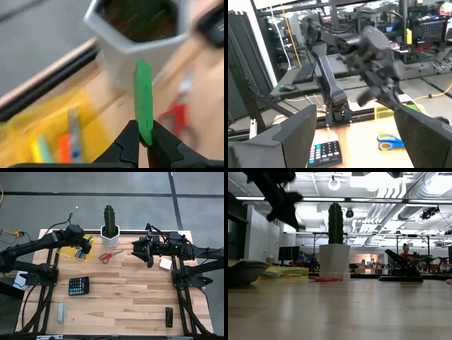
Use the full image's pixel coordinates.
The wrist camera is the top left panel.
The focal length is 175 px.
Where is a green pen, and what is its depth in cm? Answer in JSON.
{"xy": [143, 102], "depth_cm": 9.4}
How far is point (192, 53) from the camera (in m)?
0.392
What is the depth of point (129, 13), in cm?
23.3
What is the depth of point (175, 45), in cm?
21.8
